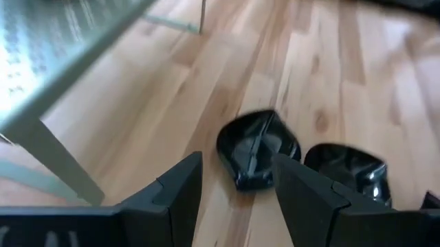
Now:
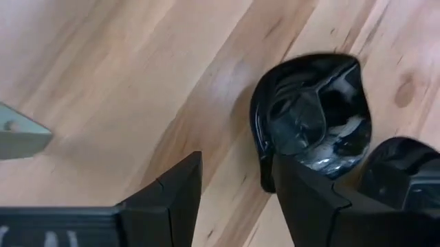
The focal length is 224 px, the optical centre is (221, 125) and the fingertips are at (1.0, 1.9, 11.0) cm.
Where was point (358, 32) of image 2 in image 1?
[276, 97]
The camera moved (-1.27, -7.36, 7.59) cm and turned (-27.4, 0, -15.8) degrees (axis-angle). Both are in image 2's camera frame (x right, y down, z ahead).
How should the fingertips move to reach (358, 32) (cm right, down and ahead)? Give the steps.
In image 1: (276, 97)
Lens distortion: small
Without the rotation = (276, 97) rotated by (27.4, 0, 15.8) degrees = (309, -6)
Parallax in x = 309 − 358 = -49 px
Pixels from centre = 309 − 221 = 88 px
Depth = (focal length × move right − pixels from centre × move ahead) ÷ parallax = (224 × (-1.27) − 88 × 7.59) ÷ (-49) = (-284.48 − 667.92) ÷ (-49) = -952.4 ÷ (-49) = 19.4 cm
Right of the camera ≈ 12.1 cm
Down from the camera ≈ -8.2 cm
From the fingertips = (right, down, depth) − fingertips = (12.1, -8.2, 19.4) − (1.0, 1.9, 11.0) = (11.1, -10.1, 8.4) cm
Would closing now pinch that exact spot? no
